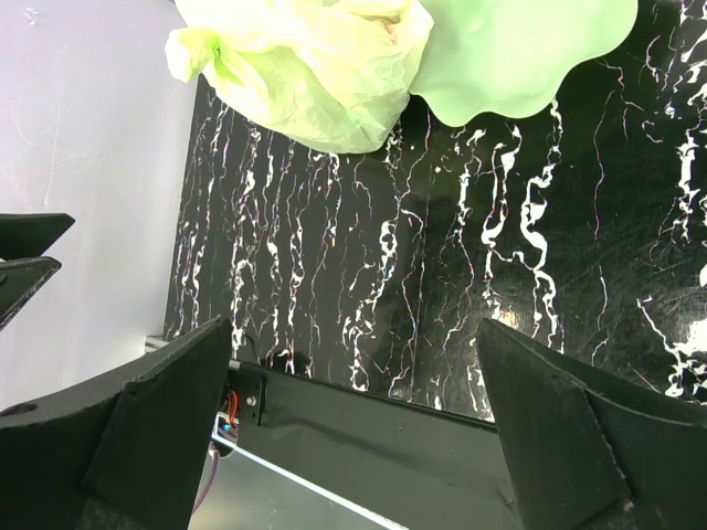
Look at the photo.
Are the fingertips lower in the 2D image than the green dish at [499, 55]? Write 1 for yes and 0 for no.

1

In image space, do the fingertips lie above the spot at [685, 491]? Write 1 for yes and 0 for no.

1

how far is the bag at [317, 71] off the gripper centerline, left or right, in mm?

left 35

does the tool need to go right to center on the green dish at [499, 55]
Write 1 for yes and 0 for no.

1

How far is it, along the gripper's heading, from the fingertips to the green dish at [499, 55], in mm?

372

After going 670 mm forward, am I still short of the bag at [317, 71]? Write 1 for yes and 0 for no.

0

